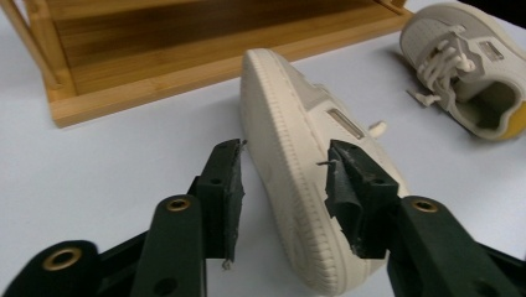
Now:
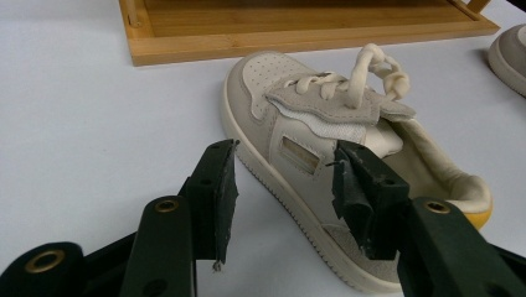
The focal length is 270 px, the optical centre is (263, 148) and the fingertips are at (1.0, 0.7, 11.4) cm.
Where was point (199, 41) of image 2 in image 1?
[121, 91]
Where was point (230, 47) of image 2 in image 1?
[153, 91]
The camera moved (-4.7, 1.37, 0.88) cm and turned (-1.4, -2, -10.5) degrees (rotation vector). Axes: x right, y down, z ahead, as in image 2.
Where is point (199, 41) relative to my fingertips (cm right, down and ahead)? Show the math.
Same point in image 1: (121, 91)
Lens distortion: small
Without the rotation = (121, 91) rotated by (1.4, 2, 10.5) degrees = (145, 61)
Shift in x = 145 - 199 = -54 px
Pixels from centre = 145 - 263 = -118 px
Depth = (focal length * move right - pixels from centre * move ahead) / shift = (270 * (-4.7) - (-118) * 0.88) / (-54) = (-1269 - (-103.84)) / (-54) = -1165.16 / (-54) = 21.6 cm
Right of the camera = (x - centre x) * depth / focal length = (199 - 263) * 21.6 / 270 = -5.1 cm
Down from the camera = (y - centre y) * depth / focal length = (41 - 148) * 21.6 / 270 = -8.6 cm
Offset = (right, down, depth) - fingertips = (-5.1, -8.6, 21.6) - (1.0, 0.7, 11.4) = (-6.1, -9.3, 10.2) cm
Would the fingertips close on that exact spot? no
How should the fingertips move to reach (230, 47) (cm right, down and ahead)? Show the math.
Same point in image 1: (153, 91)
Lens distortion: small
Without the rotation = (153, 91) rotated by (1.4, 2, 10.5) degrees = (176, 67)
Shift in x = 176 - 230 = -54 px
Pixels from centre = 176 - 263 = -87 px
Depth = (focal length * move right - pixels from centre * move ahead) / shift = (270 * (-4.7) - (-87) * 0.88) / (-54) = (-1269 - (-76.56)) / (-54) = -1192.44 / (-54) = 22.1 cm
Right of the camera = (x - centre x) * depth / focal length = (230 - 263) * 22.1 / 270 = -2.7 cm
Down from the camera = (y - centre y) * depth / focal length = (47 - 148) * 22.1 / 270 = -8.3 cm
Offset = (right, down, depth) - fingertips = (-2.7, -8.3, 22.1) - (1.0, 0.7, 11.4) = (-3.7, -9.0, 10.7) cm
Would the fingertips close on that exact spot? no
